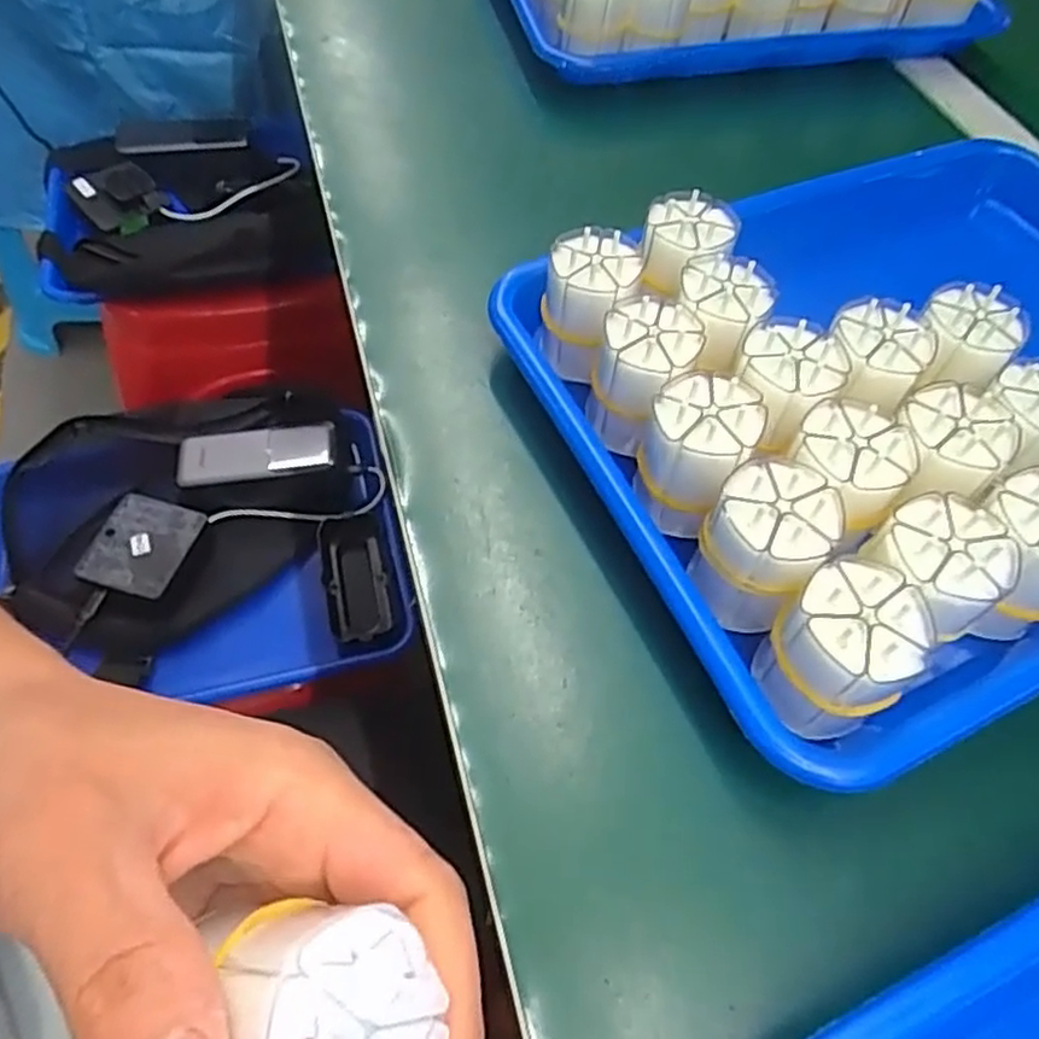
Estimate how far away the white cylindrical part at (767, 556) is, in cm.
27.6
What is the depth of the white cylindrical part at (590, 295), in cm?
34.3
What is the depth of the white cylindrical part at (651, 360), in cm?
31.7
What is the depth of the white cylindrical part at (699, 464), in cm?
29.8
